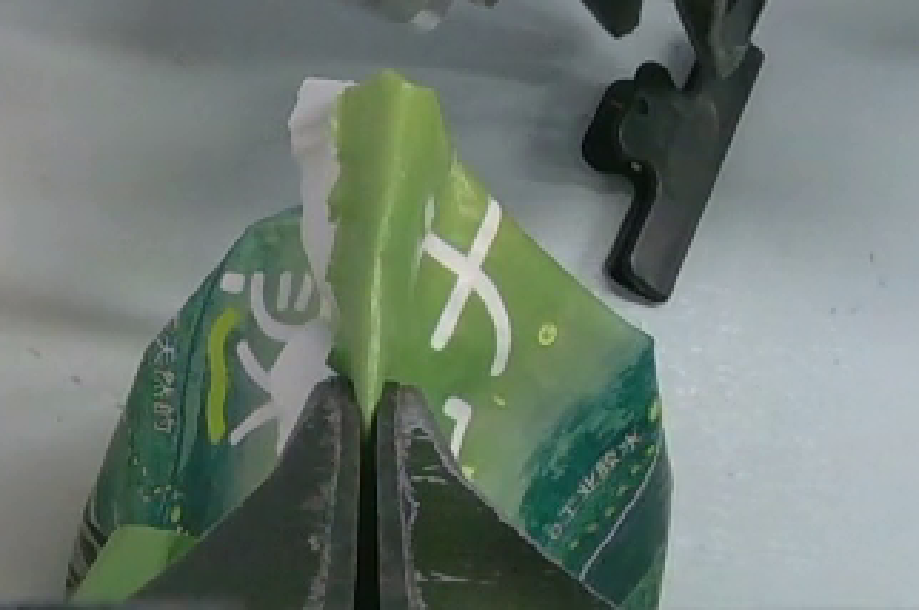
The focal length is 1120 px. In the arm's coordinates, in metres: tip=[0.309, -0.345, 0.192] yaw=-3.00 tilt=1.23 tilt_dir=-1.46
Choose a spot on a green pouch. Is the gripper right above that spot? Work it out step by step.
Green pouch: at (400, 277)
Spot straight below the gripper: (316, 539)
Gap right in the picture: about 0.006 m
Gap up in the picture: about 0.019 m
Picture right, in the arm's axes = (cos(yaw), sin(yaw)) = (cos(-3.00), sin(-3.00)) = (-0.990, -0.141)
Picture up, in the arm's axes = (-sin(yaw), cos(yaw)) = (0.141, -0.990)
Move = gap right * picture right + gap up * picture up = 0.006 * (-0.990, -0.141) + 0.019 * (0.141, -0.990) = (-0.003, -0.020) m
New position = tip + move = (0.309, -0.345) + (-0.003, -0.020) = (0.306, -0.365) m
Length of the move = sqrt((-0.003)^2 + (-0.020)^2) = 0.02022 m
Lined up (within 0.02 m)? 0.02022 >= 0.02, so no
